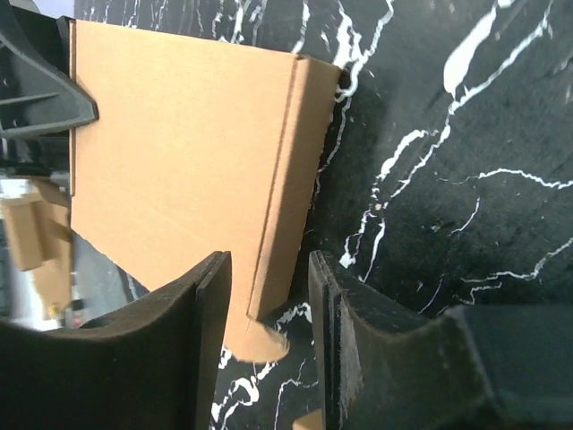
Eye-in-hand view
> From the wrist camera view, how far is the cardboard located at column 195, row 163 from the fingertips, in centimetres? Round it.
Around 8 cm
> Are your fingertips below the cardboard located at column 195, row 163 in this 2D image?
Yes
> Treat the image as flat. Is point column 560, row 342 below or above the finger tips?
Below
